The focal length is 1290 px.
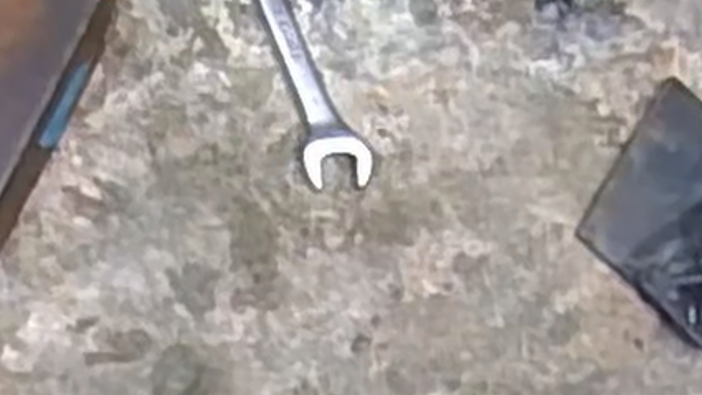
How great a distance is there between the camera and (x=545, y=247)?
53.3cm

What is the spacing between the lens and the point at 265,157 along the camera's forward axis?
52.9 centimetres

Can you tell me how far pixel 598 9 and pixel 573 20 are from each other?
13 mm

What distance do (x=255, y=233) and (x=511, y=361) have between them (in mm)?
113

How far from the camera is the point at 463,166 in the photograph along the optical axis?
1.763ft

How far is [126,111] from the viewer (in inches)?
20.70

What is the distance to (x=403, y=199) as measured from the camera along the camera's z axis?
0.529 meters

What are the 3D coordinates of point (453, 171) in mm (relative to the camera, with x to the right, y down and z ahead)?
(42, -11, 536)

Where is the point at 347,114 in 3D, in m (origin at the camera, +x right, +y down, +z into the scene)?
(-0.001, -0.034, 0.537)

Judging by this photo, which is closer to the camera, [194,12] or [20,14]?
[20,14]

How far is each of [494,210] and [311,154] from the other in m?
0.079

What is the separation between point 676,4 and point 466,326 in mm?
178

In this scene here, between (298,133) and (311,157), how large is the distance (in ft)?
0.051

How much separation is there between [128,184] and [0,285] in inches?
2.54

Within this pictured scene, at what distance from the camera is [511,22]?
56.5 centimetres

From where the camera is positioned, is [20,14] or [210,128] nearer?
[20,14]

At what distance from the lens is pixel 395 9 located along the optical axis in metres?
0.558

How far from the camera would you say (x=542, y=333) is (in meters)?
0.521

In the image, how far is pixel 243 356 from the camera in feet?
1.639

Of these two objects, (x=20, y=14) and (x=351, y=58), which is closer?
(x=20, y=14)

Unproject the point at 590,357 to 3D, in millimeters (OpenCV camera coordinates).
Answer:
(95, 64, 523)
